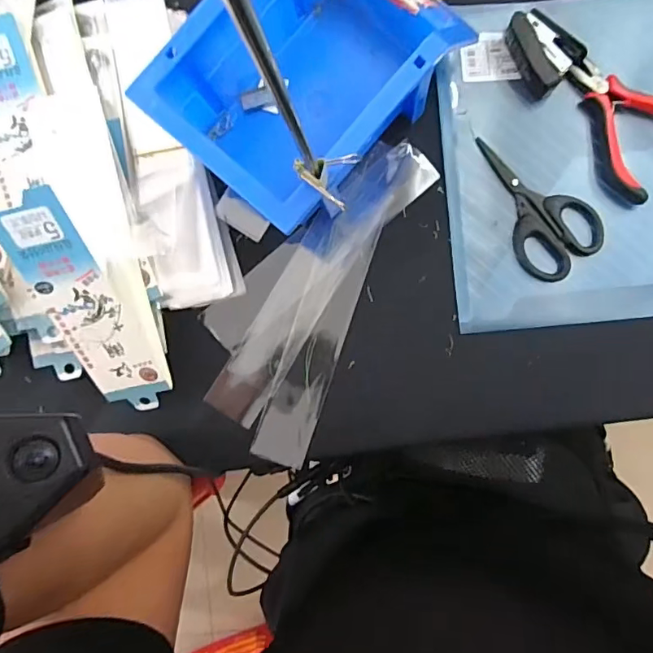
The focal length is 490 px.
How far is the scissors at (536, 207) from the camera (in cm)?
35.8
